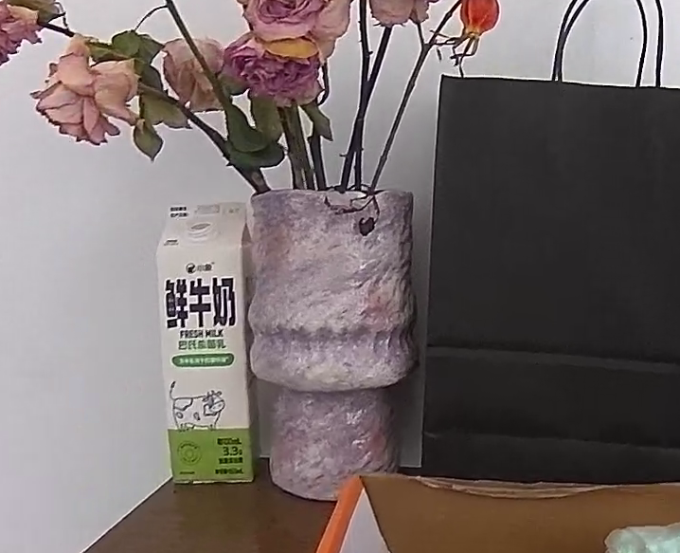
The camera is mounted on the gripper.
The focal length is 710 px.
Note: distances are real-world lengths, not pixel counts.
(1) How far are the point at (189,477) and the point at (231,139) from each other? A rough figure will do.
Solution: 0.28 m or so.
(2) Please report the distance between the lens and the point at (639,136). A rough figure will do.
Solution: Roughly 0.47 m.
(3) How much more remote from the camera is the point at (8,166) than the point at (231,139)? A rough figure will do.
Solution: Estimated 0.21 m.
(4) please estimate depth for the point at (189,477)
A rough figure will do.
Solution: Somewhere near 0.58 m.
